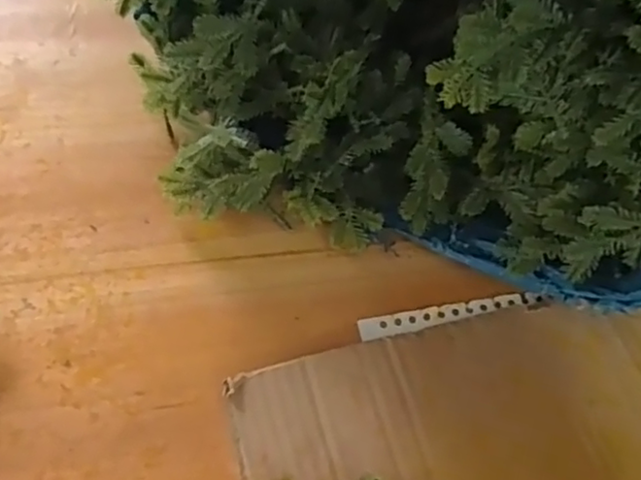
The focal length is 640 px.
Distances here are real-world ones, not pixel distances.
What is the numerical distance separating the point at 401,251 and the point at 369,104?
0.091 m

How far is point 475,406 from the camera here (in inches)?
13.40

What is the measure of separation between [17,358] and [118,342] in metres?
0.053

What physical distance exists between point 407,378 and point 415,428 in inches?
1.02

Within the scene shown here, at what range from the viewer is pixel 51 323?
0.348 m

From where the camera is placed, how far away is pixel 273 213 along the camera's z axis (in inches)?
15.47

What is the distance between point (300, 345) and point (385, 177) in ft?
0.369

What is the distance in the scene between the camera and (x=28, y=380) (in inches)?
13.02

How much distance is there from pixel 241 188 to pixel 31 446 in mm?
175

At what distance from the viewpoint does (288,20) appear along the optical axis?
15.64 inches

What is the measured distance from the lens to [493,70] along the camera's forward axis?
0.307 meters

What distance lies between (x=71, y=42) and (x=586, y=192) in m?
0.366

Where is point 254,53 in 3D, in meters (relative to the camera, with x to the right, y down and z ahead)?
(-0.039, -0.110, 0.373)

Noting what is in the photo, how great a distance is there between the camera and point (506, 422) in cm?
33.7

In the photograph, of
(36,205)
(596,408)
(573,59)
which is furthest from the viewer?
(36,205)

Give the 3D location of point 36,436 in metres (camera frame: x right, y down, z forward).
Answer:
(-0.145, 0.101, 0.319)

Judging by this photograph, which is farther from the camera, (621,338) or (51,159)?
(51,159)

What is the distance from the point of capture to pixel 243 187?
1.200 ft

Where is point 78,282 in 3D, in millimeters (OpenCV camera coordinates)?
(-141, 25, 362)

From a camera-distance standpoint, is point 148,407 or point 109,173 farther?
point 109,173

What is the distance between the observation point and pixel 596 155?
327 millimetres

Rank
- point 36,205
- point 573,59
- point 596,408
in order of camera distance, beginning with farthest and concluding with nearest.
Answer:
point 36,205
point 596,408
point 573,59

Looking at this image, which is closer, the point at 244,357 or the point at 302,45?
the point at 244,357
